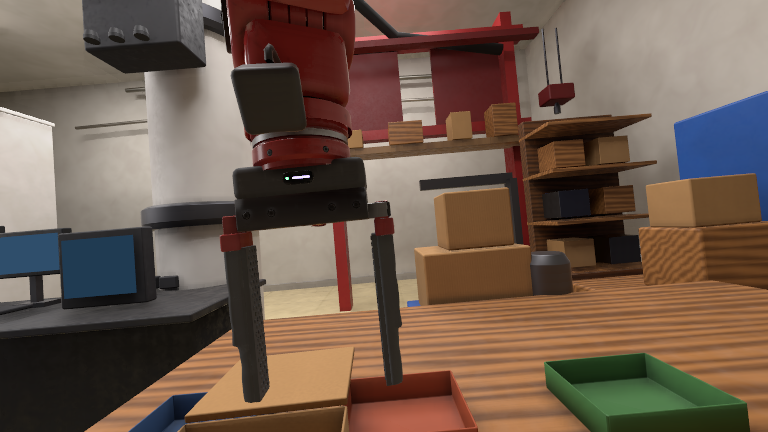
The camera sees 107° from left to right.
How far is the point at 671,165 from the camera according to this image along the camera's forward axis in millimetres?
3139

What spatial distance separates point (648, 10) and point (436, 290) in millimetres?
4317

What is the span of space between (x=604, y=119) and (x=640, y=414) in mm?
3142

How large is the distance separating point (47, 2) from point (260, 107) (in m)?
6.38

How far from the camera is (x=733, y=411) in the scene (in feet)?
1.32

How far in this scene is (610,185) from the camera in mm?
3171

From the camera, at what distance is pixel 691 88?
2.88m

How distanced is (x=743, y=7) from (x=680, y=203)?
7.953ft

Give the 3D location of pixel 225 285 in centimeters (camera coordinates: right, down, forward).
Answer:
(-107.8, 47.3, 196.1)

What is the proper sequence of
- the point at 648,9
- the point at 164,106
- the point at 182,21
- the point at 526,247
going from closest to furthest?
the point at 526,247
the point at 182,21
the point at 164,106
the point at 648,9

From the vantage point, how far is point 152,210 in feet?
6.23

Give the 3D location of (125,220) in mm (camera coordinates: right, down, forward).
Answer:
(-5130, 89, 5723)

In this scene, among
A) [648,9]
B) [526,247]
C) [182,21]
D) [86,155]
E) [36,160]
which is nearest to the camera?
[526,247]

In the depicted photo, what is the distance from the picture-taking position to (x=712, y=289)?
41.72 inches

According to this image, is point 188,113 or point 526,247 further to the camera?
point 188,113

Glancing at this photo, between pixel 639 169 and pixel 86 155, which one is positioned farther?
pixel 86 155

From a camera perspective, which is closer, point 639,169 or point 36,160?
point 639,169

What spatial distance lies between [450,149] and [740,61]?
2.59 metres

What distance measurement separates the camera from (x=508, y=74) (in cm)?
391.3

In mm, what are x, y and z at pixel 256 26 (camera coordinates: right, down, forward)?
(-71, -106, 161)

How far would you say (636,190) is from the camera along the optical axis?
11.790 ft

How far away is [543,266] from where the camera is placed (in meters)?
1.17

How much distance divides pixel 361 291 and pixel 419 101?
3868 millimetres
